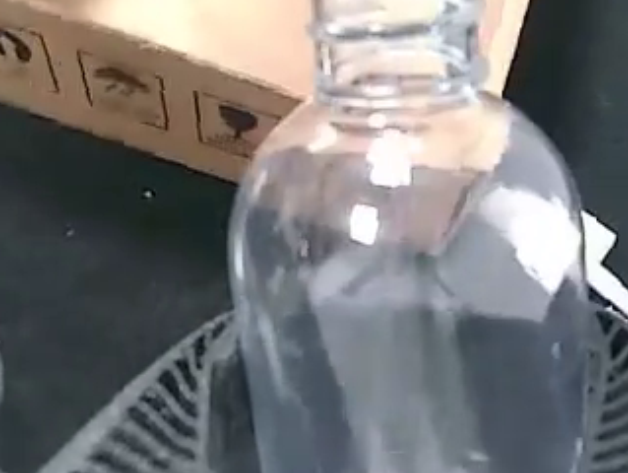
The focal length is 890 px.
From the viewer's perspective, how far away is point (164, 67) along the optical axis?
0.716 ft

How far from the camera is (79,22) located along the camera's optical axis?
0.21 metres

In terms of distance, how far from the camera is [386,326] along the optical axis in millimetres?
98

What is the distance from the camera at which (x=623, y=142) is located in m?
0.26

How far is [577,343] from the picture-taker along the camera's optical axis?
0.11m

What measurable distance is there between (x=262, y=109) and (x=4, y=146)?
0.251ft

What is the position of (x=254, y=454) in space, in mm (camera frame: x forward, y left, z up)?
(114, 7, -27)

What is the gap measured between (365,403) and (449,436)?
0.01m

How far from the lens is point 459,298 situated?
0.318 feet

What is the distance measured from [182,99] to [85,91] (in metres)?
0.03

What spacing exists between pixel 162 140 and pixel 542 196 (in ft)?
0.53

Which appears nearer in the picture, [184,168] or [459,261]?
[459,261]

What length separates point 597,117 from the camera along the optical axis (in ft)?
0.87

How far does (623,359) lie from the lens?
0.11 metres

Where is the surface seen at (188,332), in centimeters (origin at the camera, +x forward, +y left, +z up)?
(22.9, 3.1, -2.4)

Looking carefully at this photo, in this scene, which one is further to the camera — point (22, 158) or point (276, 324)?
point (22, 158)

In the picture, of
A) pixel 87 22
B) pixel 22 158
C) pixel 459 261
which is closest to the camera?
pixel 459 261

